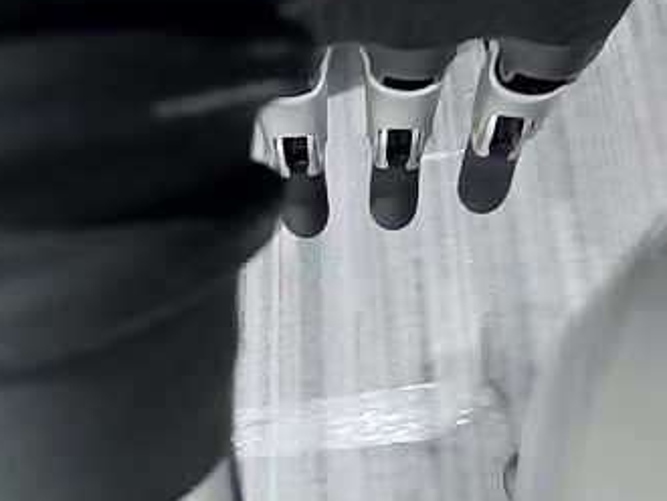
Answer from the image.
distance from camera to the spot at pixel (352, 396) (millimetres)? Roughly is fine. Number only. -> 673
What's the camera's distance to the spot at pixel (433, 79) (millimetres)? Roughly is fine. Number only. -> 131
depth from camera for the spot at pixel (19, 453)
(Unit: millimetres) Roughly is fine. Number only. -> 49
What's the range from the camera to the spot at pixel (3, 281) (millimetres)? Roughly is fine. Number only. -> 46
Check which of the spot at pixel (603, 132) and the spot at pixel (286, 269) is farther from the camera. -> spot at pixel (286, 269)
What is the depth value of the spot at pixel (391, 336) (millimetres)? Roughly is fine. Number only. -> 673
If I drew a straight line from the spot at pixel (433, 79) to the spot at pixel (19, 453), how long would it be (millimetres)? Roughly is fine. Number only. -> 108
